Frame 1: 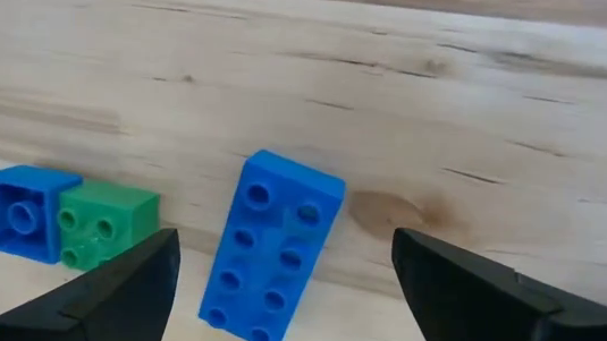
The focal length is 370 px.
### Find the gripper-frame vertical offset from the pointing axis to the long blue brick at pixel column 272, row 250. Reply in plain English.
Offset is 0.8 cm down.

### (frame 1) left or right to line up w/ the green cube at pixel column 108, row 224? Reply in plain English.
The green cube at pixel column 108, row 224? left.

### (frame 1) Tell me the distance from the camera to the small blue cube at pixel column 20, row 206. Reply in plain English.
Approximately 14.3 cm.

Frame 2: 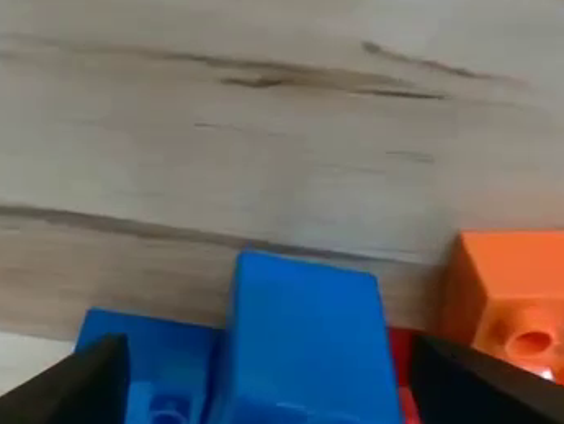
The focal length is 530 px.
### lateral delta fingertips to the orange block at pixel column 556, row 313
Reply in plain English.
5.2 cm to the right, more or less.

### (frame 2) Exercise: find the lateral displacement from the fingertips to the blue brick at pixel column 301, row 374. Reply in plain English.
I'd say 0.3 cm to the right.

